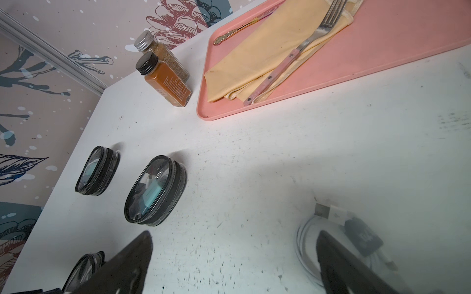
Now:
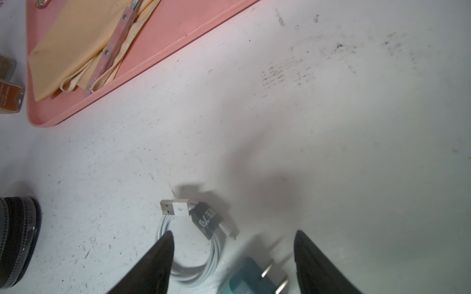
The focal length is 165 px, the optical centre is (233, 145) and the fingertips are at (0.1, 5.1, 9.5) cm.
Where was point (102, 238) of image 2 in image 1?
[235, 217]
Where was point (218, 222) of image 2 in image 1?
[379, 245]
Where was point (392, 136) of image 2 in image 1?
out of view
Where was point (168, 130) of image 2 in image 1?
[316, 145]
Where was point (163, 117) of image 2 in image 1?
[311, 134]
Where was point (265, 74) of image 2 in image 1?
[443, 118]
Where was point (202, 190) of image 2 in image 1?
[351, 207]
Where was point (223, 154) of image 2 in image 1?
[380, 180]
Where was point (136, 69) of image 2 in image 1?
[292, 94]
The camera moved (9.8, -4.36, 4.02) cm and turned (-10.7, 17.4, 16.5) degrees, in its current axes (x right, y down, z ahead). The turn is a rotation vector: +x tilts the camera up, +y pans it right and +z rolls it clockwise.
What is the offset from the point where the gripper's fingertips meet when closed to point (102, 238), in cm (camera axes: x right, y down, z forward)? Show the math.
Match in image 1: (235, 217)
Lens distortion: small
Without the rotation = (235, 217) rotated by (10.7, -17.4, -16.5) degrees = (201, 188)
Shift in x = 201 - 102 = 99 px
Pixels from centre = 201 - 233 = -32 px
Depth = (focal length * move right - pixels from centre * move ahead) / shift = (165 * 9.8 - (-32) * 4.02) / 99 = (1617 - (-128.64)) / 99 = 1745.64 / 99 = 17.6 cm
Right of the camera ≈ -14.1 cm
Down from the camera ≈ 9.3 cm
Offset = (right, down, depth) - fingertips = (-14.1, 9.3, 17.6) - (0.1, 5.1, 9.5) = (-14.2, 4.2, 8.1) cm
Would the fingertips close on that exact spot? no
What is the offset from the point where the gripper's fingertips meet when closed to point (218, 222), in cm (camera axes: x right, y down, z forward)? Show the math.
Match in image 1: (379, 245)
Lens distortion: small
Without the rotation = (379, 245) rotated by (10.7, -17.4, -16.5) degrees = (314, 166)
Shift in x = 314 - 218 = 96 px
Pixels from centre = 314 - 233 = 81 px
Depth = (focal length * move right - pixels from centre * move ahead) / shift = (165 * 9.8 - 81 * 4.02) / 96 = (1617 - 325.62) / 96 = 1291.38 / 96 = 13.5 cm
Right of the camera ≈ -1.3 cm
Down from the camera ≈ 5.9 cm
Offset = (right, down, depth) - fingertips = (-1.3, 5.9, 13.5) - (0.1, 5.1, 9.5) = (-1.4, 0.8, 4.0) cm
Would the fingertips close on that exact spot? no
